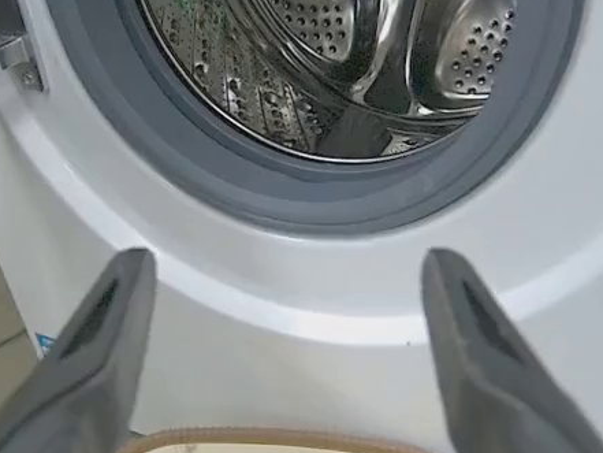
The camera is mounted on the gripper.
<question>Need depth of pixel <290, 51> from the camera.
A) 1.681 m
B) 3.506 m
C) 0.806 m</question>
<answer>C) 0.806 m</answer>
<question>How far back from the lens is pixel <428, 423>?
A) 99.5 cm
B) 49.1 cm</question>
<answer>B) 49.1 cm</answer>
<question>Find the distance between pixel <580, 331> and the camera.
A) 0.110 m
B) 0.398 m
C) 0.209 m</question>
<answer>B) 0.398 m</answer>
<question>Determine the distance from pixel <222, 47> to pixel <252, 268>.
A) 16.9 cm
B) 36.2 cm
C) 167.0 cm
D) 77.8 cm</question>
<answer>B) 36.2 cm</answer>
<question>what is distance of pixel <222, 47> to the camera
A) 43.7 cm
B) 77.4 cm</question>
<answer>B) 77.4 cm</answer>
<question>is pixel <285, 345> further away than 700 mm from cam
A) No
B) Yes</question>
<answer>A) No</answer>
